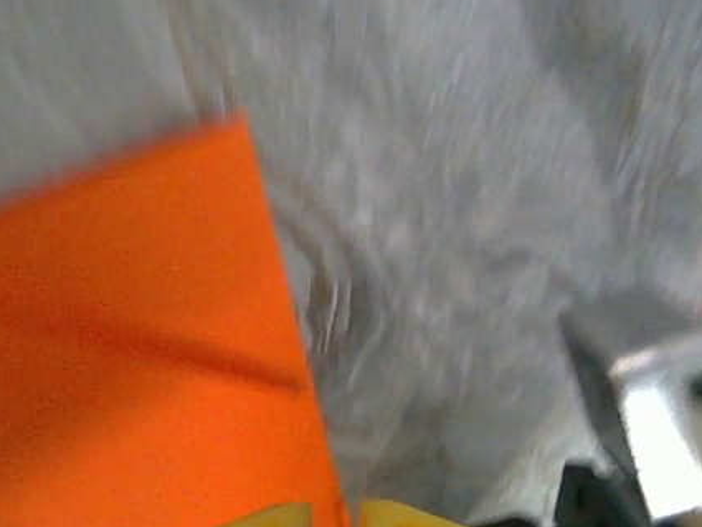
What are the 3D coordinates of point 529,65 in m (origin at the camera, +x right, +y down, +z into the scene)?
(0.051, -0.057, 0.192)

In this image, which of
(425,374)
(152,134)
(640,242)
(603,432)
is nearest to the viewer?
(152,134)

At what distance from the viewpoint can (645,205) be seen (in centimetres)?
26.8

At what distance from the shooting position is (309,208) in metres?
0.141

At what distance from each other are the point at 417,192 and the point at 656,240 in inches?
6.47

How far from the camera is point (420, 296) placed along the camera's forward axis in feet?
0.570

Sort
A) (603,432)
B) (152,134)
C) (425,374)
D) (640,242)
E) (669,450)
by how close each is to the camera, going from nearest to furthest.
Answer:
(152,134) < (669,450) < (603,432) < (425,374) < (640,242)

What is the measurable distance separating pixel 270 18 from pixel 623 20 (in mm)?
153

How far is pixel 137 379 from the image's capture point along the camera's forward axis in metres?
0.117

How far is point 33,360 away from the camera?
0.338ft

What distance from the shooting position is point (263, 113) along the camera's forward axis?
0.128 m

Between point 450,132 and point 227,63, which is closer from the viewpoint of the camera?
point 227,63

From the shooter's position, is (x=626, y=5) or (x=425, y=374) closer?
(x=425, y=374)

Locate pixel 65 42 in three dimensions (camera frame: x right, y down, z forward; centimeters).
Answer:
(-4.4, -3.4, 10.0)

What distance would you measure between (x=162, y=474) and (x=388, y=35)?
10.7 cm

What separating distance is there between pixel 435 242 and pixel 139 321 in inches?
3.39

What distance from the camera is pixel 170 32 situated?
0.112 m

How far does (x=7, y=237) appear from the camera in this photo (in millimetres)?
97

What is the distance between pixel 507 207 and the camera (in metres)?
0.197

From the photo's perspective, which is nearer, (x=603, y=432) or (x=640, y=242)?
(x=603, y=432)

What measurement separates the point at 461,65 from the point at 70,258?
11.1cm

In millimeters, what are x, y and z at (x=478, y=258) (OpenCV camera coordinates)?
(37, -1, 190)
